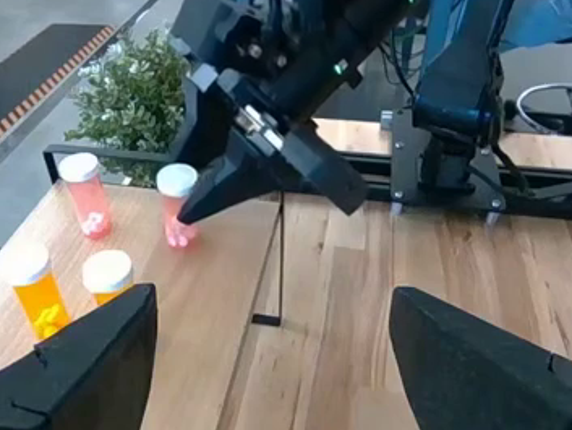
Question: How far in front of the tool tip does the white cap at <109, 265> sit along the gripper's pointing direction, ignoring sideways offset?
Answer: 6.6 inches

Question: How far in front of the tool tip does the pink bottle at <80, 166> sit along the gripper's pointing direction, ignoring sideways offset?
Answer: 10.3 inches

Question: Is the target, the pink bottle at <80, 166>, left or right of where the fingers are?
Answer: Left

Question: Can you confirm the white cap at <109, 265> lies to the right of the end effector? Answer yes or no.
Answer: No

